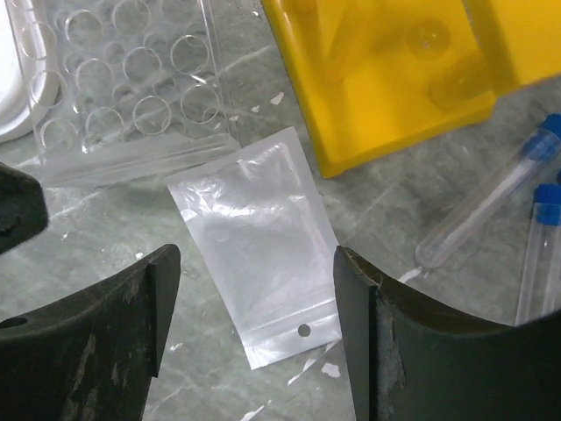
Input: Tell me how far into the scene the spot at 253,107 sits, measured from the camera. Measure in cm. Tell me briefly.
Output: About 17.4 centimeters.
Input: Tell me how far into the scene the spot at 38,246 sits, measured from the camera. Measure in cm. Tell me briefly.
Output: About 18.1 centimeters.
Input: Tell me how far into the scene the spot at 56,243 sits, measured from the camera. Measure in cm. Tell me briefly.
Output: About 18.0 centimeters.
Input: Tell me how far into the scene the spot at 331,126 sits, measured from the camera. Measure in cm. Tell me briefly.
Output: About 15.9 centimeters.
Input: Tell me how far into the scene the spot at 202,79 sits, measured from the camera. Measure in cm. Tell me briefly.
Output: About 17.3 centimeters.
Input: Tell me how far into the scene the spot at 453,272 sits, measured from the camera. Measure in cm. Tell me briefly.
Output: About 17.5 centimeters.
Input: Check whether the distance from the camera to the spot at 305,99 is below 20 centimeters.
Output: Yes
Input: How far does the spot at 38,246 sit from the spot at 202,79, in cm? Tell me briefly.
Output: Approximately 11.3 centimeters.
